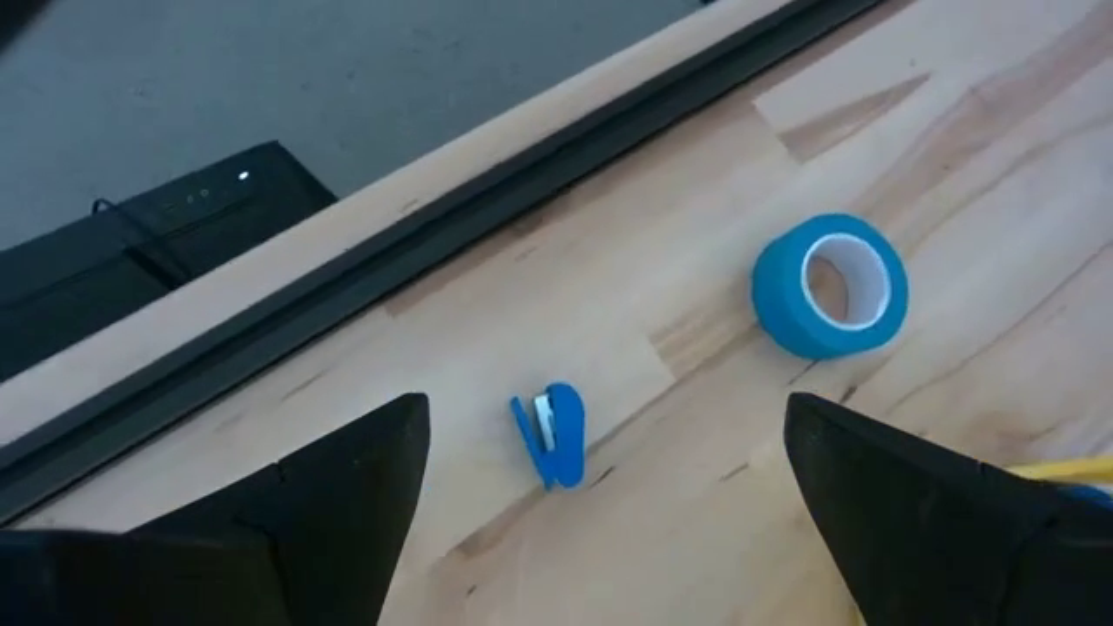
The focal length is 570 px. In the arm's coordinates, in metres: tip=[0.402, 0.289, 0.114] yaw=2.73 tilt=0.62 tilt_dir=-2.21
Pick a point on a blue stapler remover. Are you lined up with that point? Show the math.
Blue stapler remover: at (550, 428)
Spot straight below the gripper: (543, 439)
Error right in the image: about 0.002 m
Error up in the image: about 0.004 m
Image right, in the arm's axes = (cos(yaw), sin(yaw)) = (cos(2.73), sin(2.73)) = (-0.916, 0.400)
Image up, in the arm's axes = (-sin(yaw), cos(yaw)) = (-0.400, -0.916)
Move = error right * image right + error up * image up = 0.002 * (-0.916, 0.400) + 0.004 * (-0.400, -0.916) = (-0.003, -0.003) m
Goal = tip + move = (0.402, 0.289) + (-0.003, -0.003) = (0.399, 0.286) m
Length of the move = sqrt((-0.003)^2 + (-0.003)^2) = 0.004 m
Lined up (within 0.02 m)? 0.004 < 0.02, so yes
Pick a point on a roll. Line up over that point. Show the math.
Roll: at (832, 237)
Spot straight below the gripper: (543, 439)
Error right in the image: about 0.122 m
Error up in the image: about 0.085 m
Image right, in the arm's axes = (cos(yaw), sin(yaw)) = (cos(2.73), sin(2.73)) = (-0.916, 0.400)
Image up, in the arm's axes = (-sin(yaw), cos(yaw)) = (-0.400, -0.916)
Move = error right * image right + error up * image up = 0.122 * (-0.916, 0.400) + 0.085 * (-0.400, -0.916) = (-0.146, -0.029) m
Goal = tip + move = (0.402, 0.289) + (-0.146, -0.029) = (0.256, 0.260) m
Length of the move = sqrt((-0.146)^2 + (-0.029)^2) = 0.149 m
Already lined up (within 0.02 m)? 0.149 >= 0.02, so no
